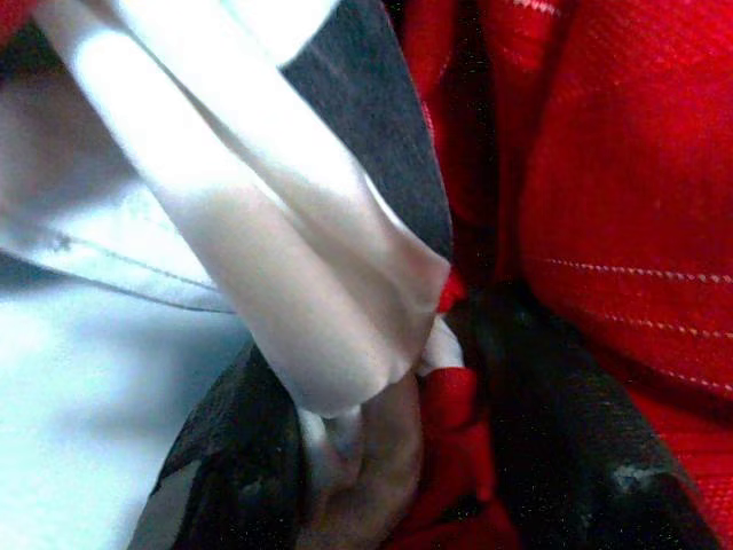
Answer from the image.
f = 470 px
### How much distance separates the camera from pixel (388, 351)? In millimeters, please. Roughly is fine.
73 millimetres

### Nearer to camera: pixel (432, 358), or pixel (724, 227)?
Pixel (724, 227)

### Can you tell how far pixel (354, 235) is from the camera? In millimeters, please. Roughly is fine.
65 millimetres

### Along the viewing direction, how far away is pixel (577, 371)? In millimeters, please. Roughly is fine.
64 millimetres

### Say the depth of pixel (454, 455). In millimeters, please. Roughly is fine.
78 millimetres

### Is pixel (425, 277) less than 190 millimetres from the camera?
Yes

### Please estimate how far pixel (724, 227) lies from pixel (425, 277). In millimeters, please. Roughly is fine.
40 millimetres

